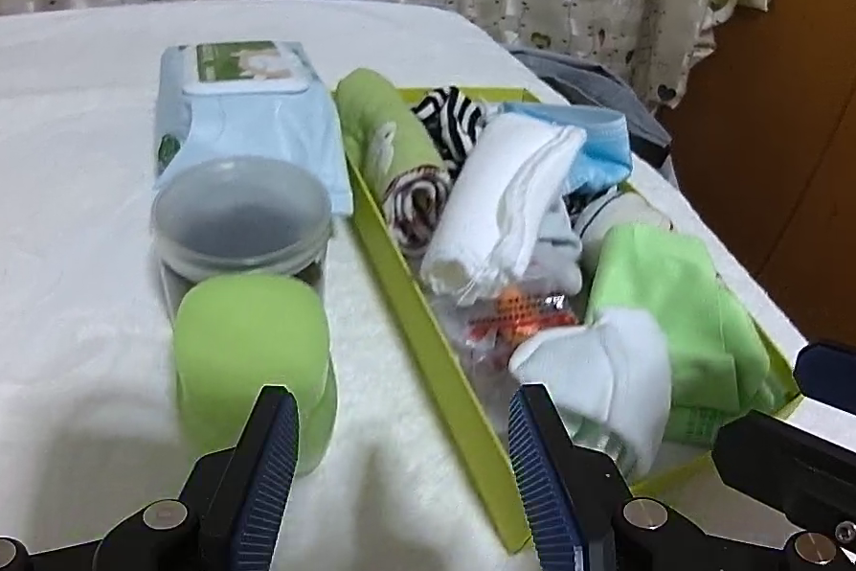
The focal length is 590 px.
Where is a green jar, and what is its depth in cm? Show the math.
Location: (254, 364)
Endpoints: (174, 373), (335, 373)
Apparent span = 335 - 174 = 161 px
Actual span ≈ 4.8 cm
Depth = focal length * actual span / apparent span = 590 * 4.8 / 161 = 17.6 cm
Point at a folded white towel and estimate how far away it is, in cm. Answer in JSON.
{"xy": [507, 192], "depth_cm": 22.7}
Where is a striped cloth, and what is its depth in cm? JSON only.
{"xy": [450, 115], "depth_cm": 33.8}
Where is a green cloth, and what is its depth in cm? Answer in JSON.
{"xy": [680, 307], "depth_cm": 22.6}
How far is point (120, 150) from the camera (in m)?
0.336
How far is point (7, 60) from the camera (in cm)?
41.9
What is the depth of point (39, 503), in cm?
16.7
